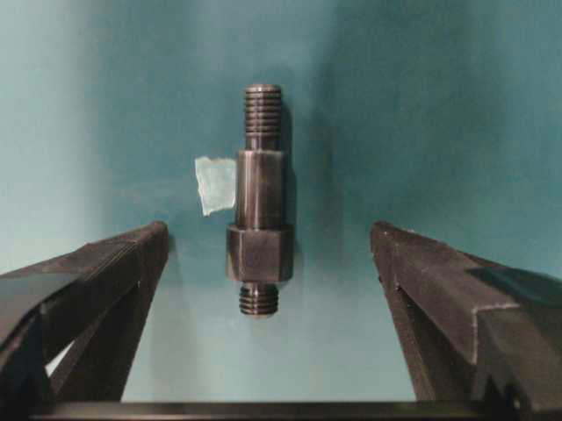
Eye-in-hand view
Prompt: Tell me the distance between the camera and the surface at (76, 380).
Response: 4.4 inches

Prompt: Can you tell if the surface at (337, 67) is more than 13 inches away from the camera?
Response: no

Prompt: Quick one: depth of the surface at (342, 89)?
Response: 6.1 inches

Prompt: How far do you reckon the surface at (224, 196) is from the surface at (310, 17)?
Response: 2.1 inches

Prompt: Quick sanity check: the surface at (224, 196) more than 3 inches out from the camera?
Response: yes

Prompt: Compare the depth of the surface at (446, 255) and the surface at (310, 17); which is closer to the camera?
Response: the surface at (446, 255)

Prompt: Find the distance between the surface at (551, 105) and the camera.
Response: 6.1 inches

